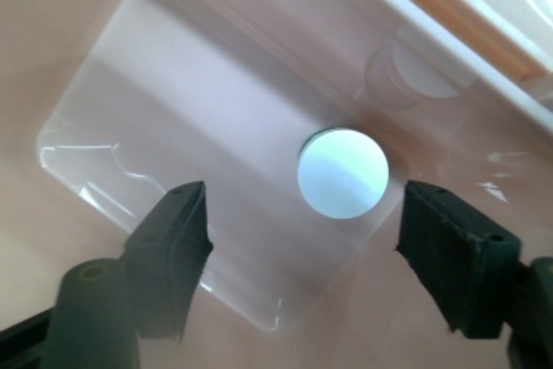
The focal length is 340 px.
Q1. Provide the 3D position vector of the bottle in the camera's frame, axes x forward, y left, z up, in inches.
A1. (5.9, -1.2, 0.2)

